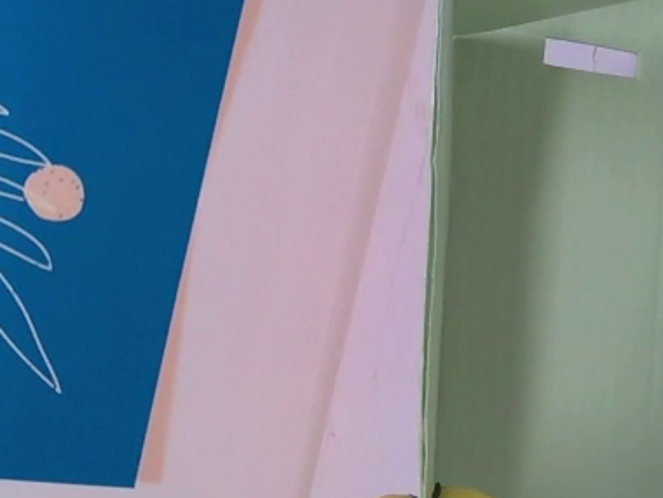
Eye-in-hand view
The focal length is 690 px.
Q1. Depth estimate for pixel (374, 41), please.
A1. 51.9 centimetres

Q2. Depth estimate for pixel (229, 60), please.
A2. 49.3 centimetres

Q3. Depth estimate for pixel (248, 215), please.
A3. 50.2 centimetres

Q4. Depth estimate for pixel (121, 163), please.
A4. 47.8 centimetres

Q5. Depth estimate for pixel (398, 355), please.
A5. 42.7 centimetres

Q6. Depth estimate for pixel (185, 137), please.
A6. 48.8 centimetres

